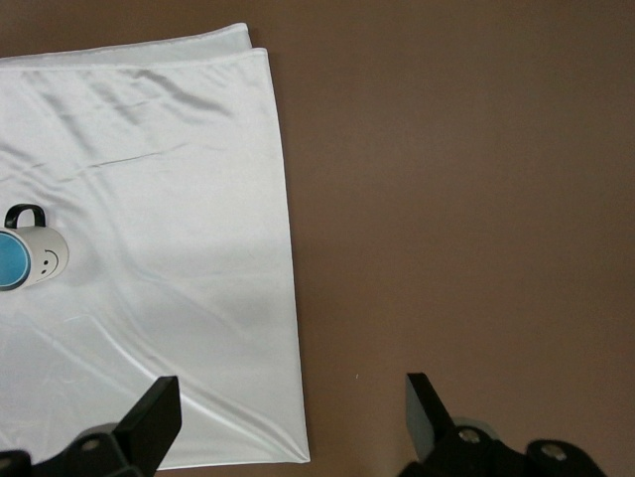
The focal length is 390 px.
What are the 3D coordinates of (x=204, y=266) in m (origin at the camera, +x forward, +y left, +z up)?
(0.623, 0.186, -0.043)

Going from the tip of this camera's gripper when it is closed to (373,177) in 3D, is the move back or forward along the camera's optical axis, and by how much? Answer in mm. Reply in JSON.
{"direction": "forward", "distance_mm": 437}

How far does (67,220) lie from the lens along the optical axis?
24.18 inches

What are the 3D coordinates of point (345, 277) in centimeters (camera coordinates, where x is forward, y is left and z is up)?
(62.3, -4.2, -6.1)

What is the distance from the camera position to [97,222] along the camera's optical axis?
2.014ft

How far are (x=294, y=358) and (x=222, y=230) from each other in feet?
0.794

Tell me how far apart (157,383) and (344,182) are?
0.491 m

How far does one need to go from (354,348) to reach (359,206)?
235mm

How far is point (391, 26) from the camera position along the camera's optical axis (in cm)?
57.1

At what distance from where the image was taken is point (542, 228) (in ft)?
1.993

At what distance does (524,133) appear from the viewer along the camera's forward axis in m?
0.589

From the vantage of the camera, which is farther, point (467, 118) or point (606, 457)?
point (606, 457)

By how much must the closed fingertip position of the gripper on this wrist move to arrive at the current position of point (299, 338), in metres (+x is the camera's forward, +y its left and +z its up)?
(0.474, 0.023, -0.103)

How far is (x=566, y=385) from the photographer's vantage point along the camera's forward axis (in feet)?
2.106

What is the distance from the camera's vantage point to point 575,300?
0.622 meters

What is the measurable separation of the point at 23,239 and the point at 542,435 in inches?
34.48

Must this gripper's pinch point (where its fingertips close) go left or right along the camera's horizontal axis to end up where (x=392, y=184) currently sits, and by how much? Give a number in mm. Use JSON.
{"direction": "right", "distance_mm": 125}

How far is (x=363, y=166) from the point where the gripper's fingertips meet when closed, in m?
0.476

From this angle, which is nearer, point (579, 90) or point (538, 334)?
point (579, 90)

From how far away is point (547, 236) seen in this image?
1.998ft

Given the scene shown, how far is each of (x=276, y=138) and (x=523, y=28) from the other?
406 millimetres

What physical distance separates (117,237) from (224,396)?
0.318 metres

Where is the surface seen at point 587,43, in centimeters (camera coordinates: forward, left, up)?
(57.0, -40.2, 29.5)

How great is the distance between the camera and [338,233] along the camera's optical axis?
2.012 feet

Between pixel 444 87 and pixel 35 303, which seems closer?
pixel 444 87
